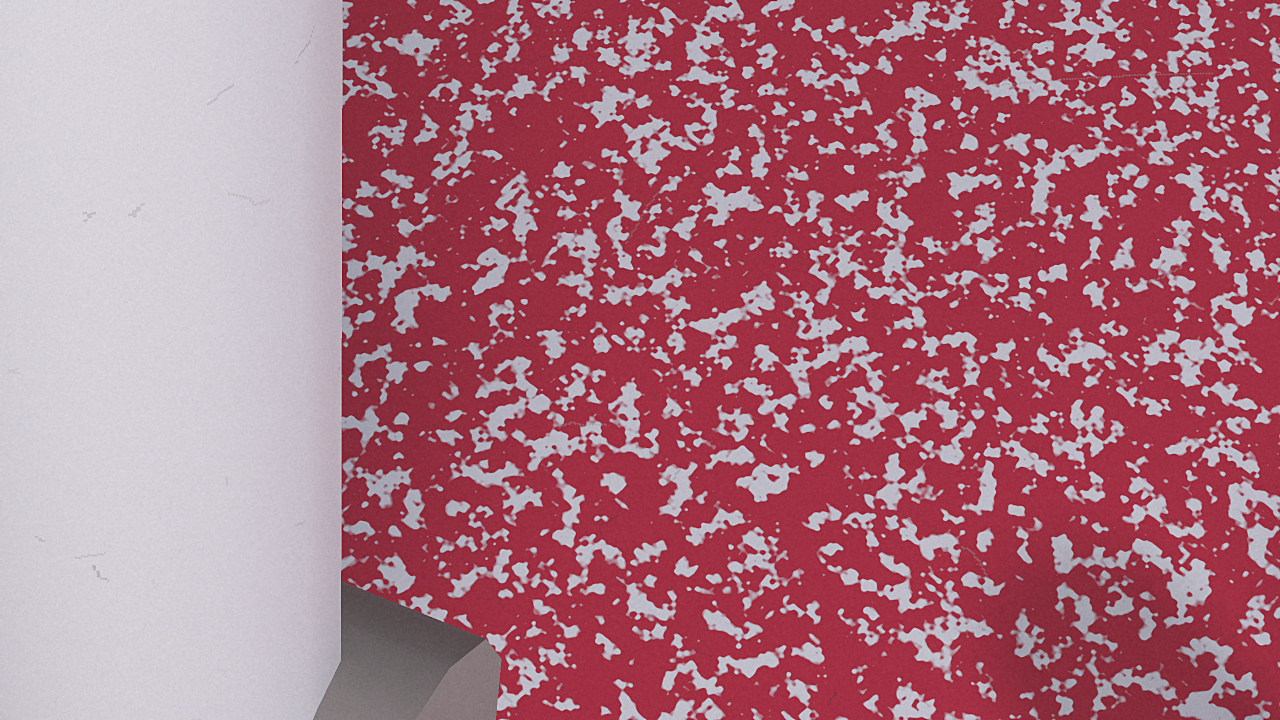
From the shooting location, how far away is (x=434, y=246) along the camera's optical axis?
69.1cm

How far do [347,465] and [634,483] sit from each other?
0.079m

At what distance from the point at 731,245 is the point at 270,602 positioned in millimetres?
375

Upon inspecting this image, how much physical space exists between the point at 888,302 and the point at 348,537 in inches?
6.58

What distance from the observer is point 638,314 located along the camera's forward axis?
0.681 metres

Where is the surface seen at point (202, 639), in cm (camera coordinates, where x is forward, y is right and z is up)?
(32.5, -5.9, -3.8)

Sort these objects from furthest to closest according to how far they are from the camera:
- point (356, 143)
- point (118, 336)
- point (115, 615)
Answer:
point (356, 143), point (115, 615), point (118, 336)

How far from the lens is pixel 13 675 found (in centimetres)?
32.4

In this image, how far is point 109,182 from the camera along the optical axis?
25.5 cm

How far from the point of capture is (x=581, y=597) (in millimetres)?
638

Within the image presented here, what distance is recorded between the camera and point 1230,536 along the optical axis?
0.649 metres

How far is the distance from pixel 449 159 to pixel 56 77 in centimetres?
46.5

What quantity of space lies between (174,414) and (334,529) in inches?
2.48

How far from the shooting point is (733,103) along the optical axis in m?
0.717

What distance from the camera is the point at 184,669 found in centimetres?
32.9

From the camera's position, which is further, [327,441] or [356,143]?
[356,143]

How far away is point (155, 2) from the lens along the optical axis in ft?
0.786

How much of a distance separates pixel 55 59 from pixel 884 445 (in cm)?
44.3

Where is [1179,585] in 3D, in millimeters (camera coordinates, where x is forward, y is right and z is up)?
(642, 144, -60)

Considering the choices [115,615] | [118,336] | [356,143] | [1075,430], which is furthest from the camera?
[356,143]

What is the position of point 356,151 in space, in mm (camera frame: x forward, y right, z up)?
(707, -84, 61)

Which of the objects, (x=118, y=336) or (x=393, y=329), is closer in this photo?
(x=118, y=336)
